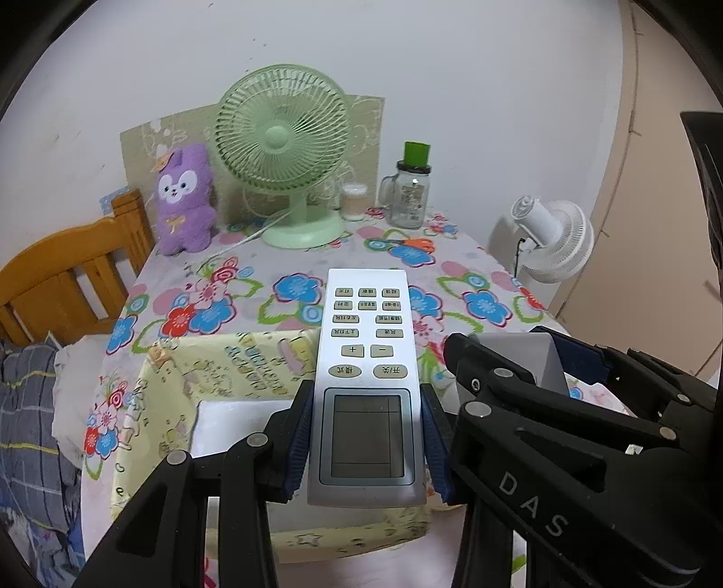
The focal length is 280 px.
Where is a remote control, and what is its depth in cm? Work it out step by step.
Position in the image: (367, 362)
Opposite edges: (315, 388), (419, 388)
Apparent size = 419 - 315 = 104 px
True size ≈ 4.3 cm
Distance from the camera = focal length × true size / apparent size = 280 × 4.3 / 104 = 11.6 cm
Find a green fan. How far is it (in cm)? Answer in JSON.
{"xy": [283, 149], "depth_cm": 32.5}
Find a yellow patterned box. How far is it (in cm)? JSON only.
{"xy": [190, 385], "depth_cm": 22.1}
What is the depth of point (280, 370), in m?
0.223
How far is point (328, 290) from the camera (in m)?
0.142
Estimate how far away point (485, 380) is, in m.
0.090
